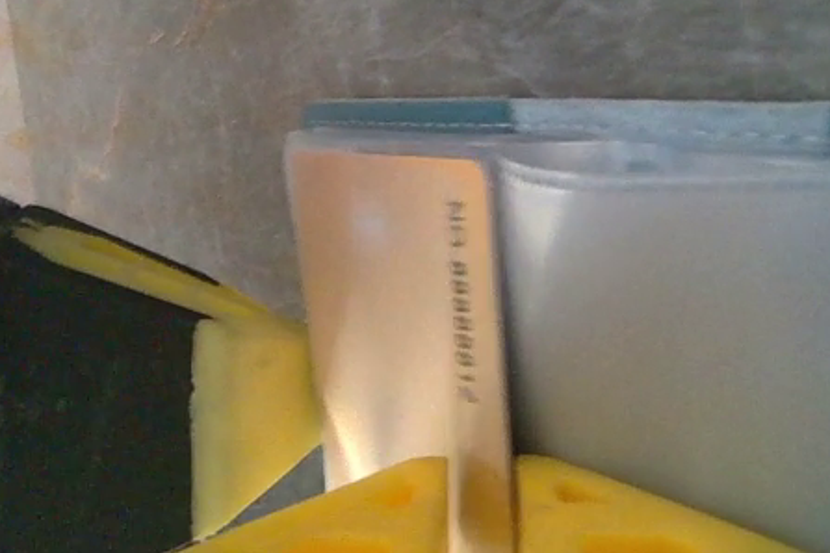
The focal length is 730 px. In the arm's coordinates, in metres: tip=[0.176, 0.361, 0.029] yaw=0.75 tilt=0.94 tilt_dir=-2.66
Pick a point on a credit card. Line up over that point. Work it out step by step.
Credit card: at (392, 316)
Where the gripper would land: (485, 489)
Gap right in the image ≈ -0.020 m
Gap up in the image ≈ 0.018 m
Image right, in the arm's axes = (cos(yaw), sin(yaw)) = (cos(0.75), sin(0.75)) = (0.732, 0.682)
Image up, in the arm's axes = (-sin(yaw), cos(yaw)) = (-0.682, 0.732)
Move = gap right · image right + gap up · image up = -0.020 · (0.732, 0.682) + 0.018 · (-0.682, 0.732) = (-0.027, 0.000) m
Goal = tip + move = (0.176, 0.361) + (-0.027, 0.000) = (0.149, 0.361) m
Distance to move = √((-0.027)² + 0.000²) = 0.027 m
Lined up to begin with (within 0.02 m)? 0.027 ≥ 0.02, so no
